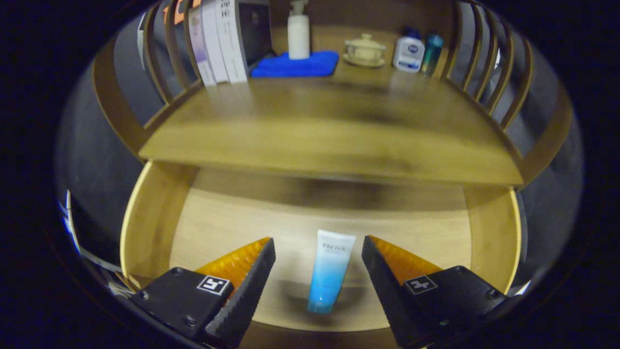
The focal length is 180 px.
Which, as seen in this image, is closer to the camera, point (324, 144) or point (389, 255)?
point (389, 255)

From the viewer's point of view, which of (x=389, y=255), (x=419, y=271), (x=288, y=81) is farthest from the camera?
(x=288, y=81)

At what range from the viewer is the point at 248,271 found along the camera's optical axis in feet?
0.288

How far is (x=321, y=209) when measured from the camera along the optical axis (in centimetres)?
22.1

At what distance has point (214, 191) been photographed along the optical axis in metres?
0.242

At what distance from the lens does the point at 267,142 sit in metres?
0.146

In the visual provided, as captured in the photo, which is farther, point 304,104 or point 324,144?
point 304,104

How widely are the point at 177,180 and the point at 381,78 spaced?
0.375 metres

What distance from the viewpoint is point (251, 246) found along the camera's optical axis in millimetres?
120

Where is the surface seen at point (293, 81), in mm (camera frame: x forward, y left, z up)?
(228, 26, 156)

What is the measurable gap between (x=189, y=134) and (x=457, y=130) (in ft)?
1.036

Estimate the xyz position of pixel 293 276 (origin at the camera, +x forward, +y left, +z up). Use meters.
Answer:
(0.174, 0.021, -0.137)

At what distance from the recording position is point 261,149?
142 mm

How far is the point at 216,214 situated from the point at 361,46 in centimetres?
41.5

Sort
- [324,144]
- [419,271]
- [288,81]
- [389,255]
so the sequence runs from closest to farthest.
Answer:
[419,271], [389,255], [324,144], [288,81]

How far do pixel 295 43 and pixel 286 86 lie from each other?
167 millimetres

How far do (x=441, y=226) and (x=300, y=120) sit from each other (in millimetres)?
240

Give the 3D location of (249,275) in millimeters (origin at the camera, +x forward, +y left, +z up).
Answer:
(84, 37, -68)

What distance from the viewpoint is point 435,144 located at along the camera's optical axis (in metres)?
0.138

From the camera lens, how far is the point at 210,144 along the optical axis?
15.1 cm

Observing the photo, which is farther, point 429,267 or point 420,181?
point 420,181

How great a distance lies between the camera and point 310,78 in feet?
0.767

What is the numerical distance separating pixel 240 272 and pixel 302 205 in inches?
5.73
